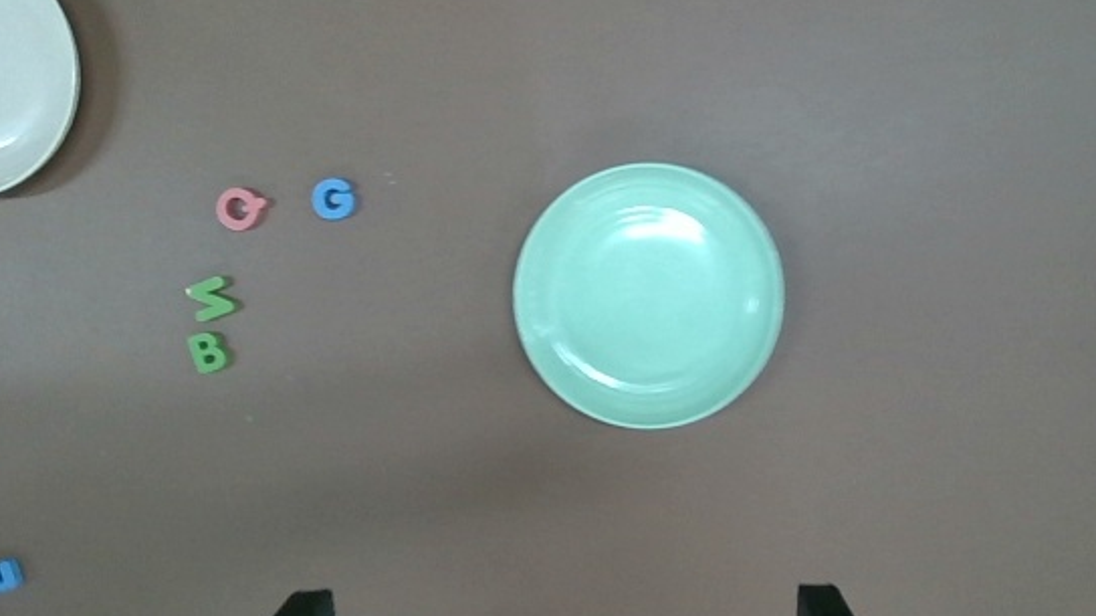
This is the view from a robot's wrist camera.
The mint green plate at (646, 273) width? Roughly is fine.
20 centimeters
